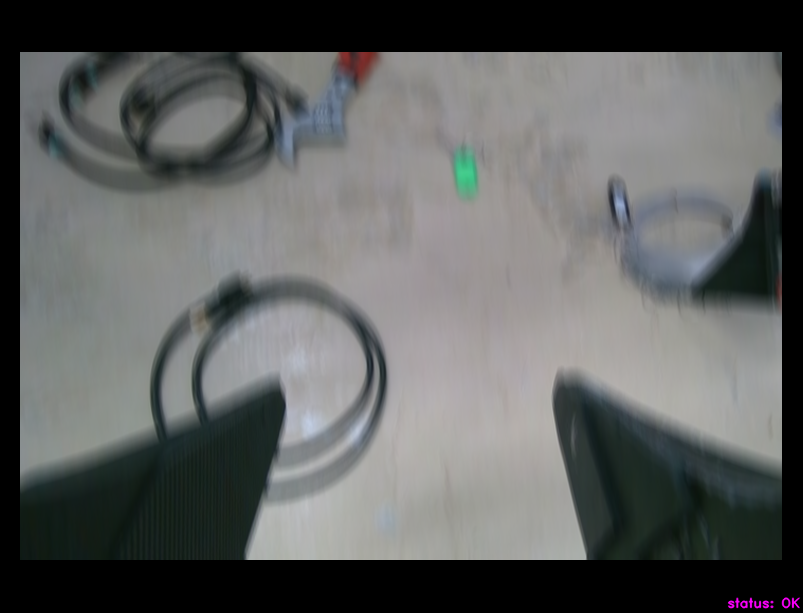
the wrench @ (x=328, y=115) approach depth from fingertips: 37.0 cm
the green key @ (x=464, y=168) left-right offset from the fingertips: right 2.4 cm
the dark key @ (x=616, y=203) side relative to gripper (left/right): right
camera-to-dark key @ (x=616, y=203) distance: 47.6 cm
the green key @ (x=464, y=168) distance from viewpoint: 46.4 cm
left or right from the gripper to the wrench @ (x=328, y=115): left
